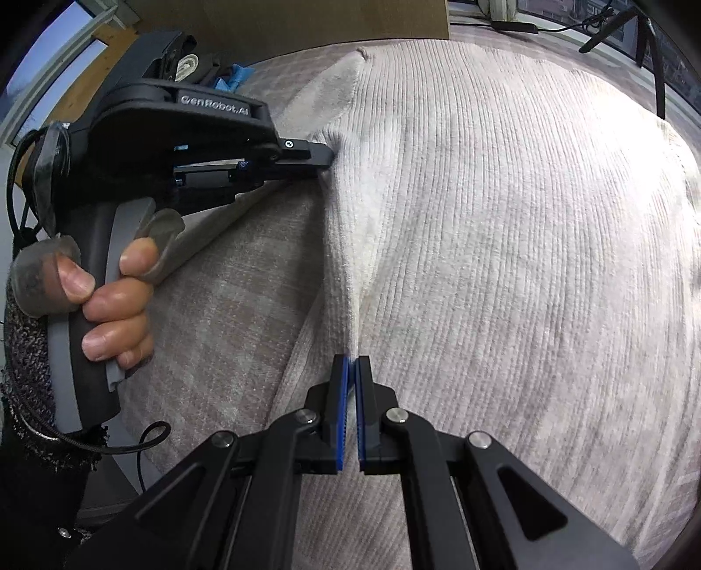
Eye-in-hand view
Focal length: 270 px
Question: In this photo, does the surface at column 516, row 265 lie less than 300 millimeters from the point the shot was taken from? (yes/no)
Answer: Yes.

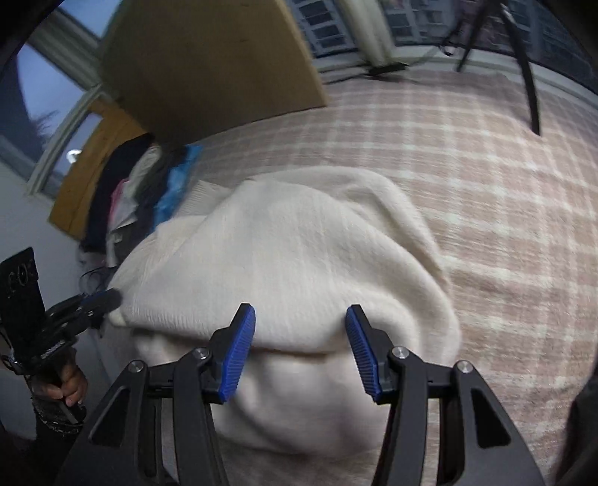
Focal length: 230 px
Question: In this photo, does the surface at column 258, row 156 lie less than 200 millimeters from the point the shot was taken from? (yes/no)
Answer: No.

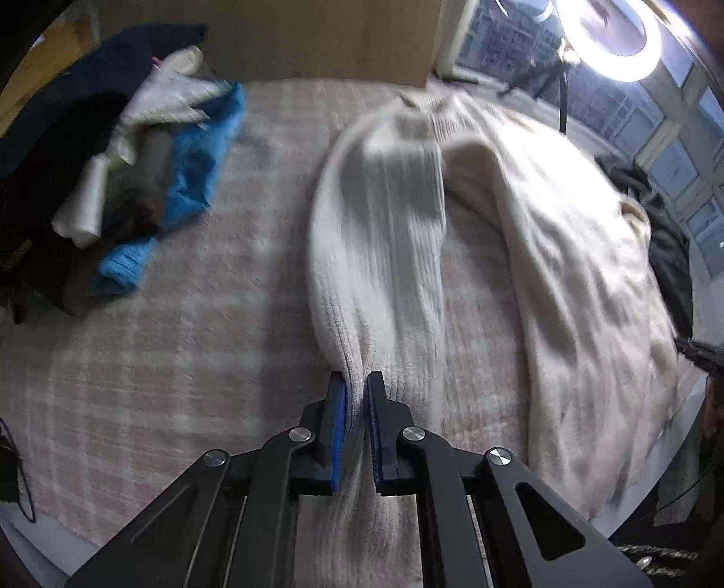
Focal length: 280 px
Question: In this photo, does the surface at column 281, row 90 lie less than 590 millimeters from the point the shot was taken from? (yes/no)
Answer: Yes.

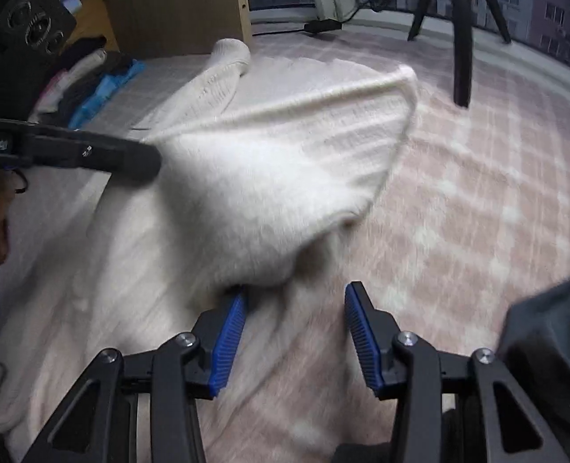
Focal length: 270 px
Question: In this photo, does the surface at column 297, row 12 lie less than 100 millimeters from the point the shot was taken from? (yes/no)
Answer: No.

